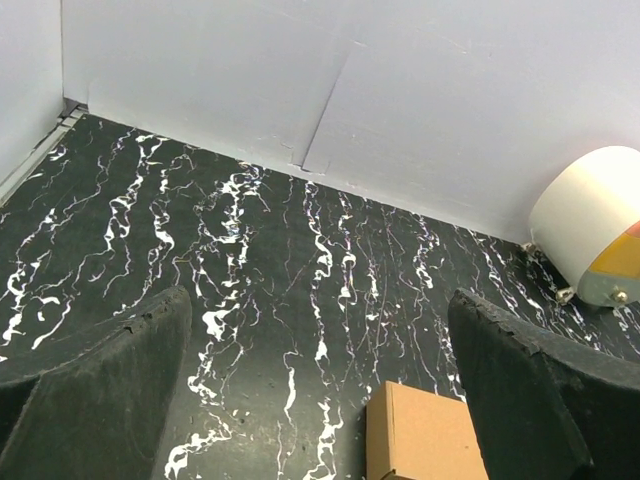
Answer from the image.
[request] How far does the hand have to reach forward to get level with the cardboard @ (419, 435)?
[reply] 0.038 m.
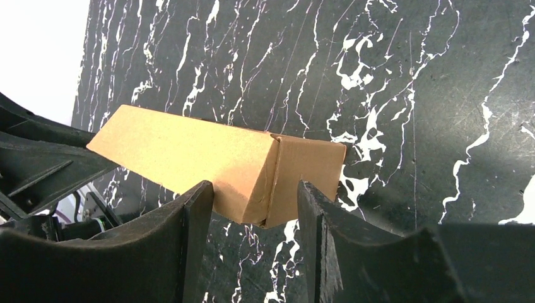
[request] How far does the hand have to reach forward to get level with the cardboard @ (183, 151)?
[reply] 0.034 m.
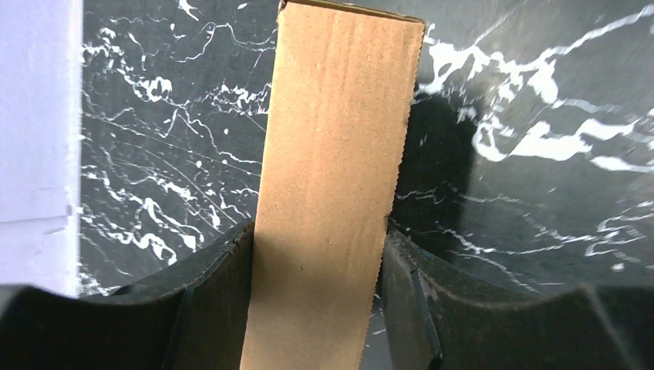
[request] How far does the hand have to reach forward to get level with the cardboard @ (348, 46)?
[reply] 0.028 m.
